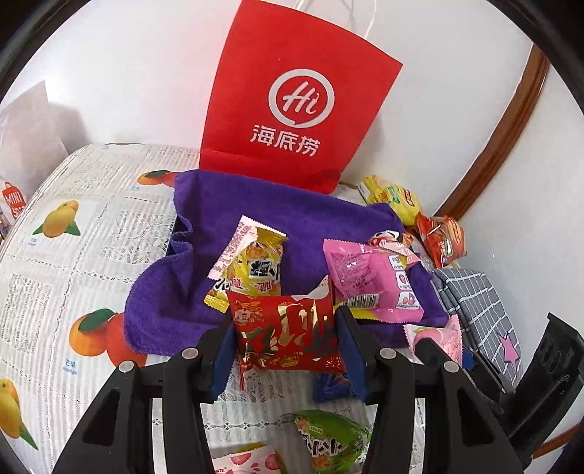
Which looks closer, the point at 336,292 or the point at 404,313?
the point at 404,313

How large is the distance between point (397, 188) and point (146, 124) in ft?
1.73

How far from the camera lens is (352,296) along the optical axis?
0.21 meters

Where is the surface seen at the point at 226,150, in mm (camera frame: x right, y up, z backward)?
(-87, 143, -282)

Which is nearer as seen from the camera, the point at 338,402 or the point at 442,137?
the point at 338,402

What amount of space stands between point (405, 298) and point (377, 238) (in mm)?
107

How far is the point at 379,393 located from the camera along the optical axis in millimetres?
61

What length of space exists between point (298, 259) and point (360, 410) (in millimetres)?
179

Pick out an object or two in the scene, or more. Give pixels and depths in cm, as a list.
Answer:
- red paper bag (292,109): 24.4 cm
- purple towel (172,299): 15.3 cm
- red snack packet (288,334): 10.1 cm
- bright pink packet (372,283): 21.4 cm
- green packet (329,443): 10.2 cm
- yellow snack packet (252,264): 15.5 cm

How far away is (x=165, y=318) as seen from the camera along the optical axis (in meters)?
0.13

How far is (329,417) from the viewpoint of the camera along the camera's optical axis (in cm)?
12.4

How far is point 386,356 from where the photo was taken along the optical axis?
0.07m

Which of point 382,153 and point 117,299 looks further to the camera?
point 382,153

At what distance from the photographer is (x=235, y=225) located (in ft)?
0.85

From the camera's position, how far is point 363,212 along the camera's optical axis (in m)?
0.34

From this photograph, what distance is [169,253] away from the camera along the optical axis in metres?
0.17

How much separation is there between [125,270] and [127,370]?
15.3 centimetres

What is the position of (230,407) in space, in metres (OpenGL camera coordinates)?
(-0.044, -0.118, -0.139)
